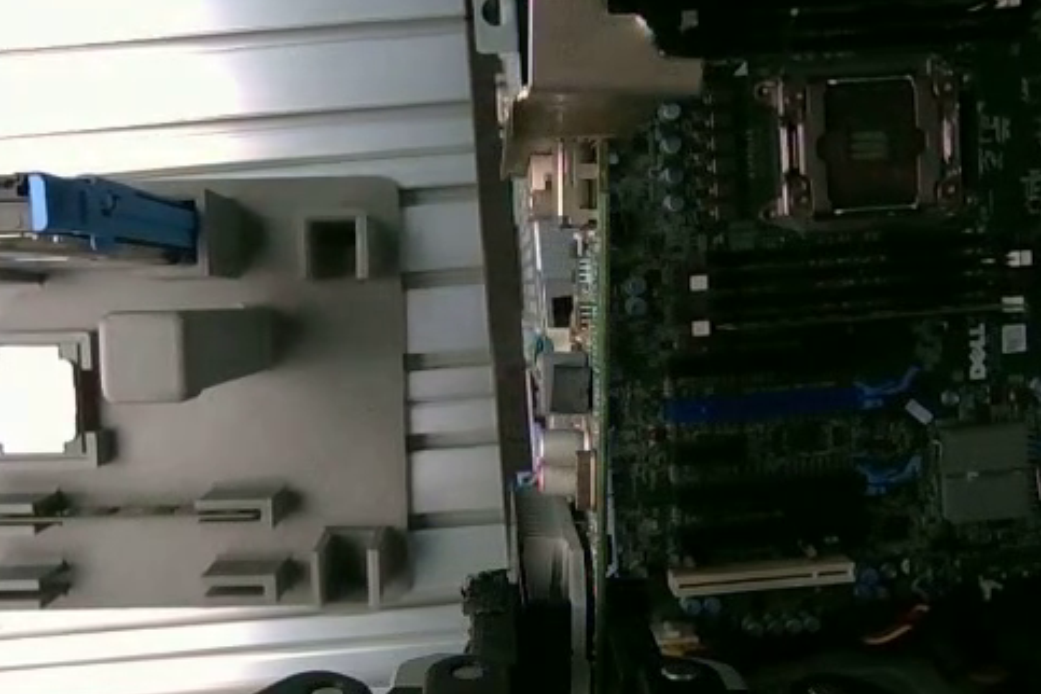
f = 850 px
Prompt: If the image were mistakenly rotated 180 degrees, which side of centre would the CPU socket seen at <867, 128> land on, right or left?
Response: left

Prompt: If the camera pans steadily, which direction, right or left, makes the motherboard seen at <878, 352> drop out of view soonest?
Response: left

